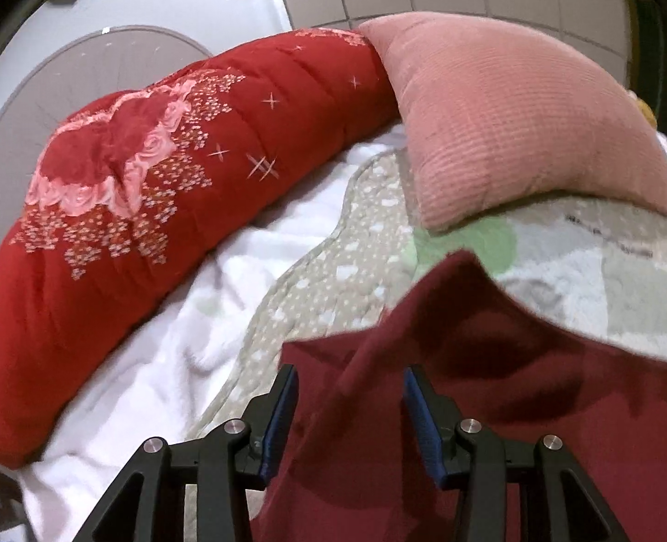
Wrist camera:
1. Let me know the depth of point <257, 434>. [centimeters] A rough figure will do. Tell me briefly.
From the lens, point <257, 434> is about 7 cm away.
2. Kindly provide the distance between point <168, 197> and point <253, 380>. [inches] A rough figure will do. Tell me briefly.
Straight-line distance, point <168, 197> to point <253, 380>: 7 in.
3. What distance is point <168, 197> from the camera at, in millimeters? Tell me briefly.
The estimated depth of point <168, 197> from the camera is 218 mm.
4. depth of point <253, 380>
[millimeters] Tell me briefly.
The estimated depth of point <253, 380> from the camera is 178 mm.
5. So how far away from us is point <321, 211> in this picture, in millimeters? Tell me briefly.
Point <321, 211> sits 290 mm from the camera.
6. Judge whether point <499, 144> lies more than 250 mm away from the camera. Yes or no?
no
